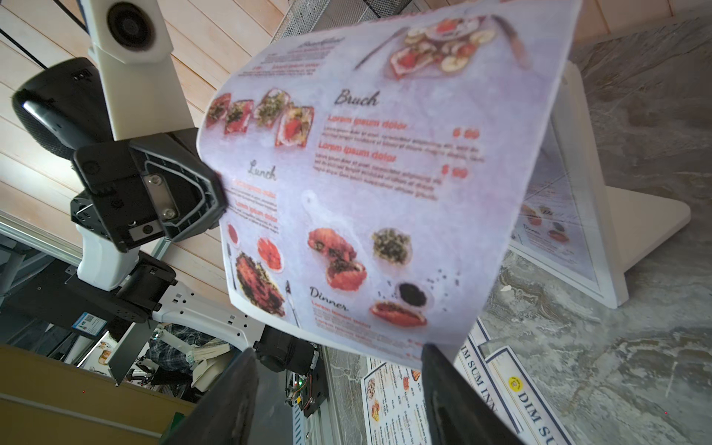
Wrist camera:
From the jaws, how far left or right is the lilac SPECIAL MENU sheet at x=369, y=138? Report lengths in metres.
right: 0.004 m
In camera terms, does the TCP go up or down to point at the lilac SPECIAL MENU sheet?
up
Please tell me the depth of the lilac SPECIAL MENU sheet as seen from the camera. Report lengths in metres.
about 0.080 m
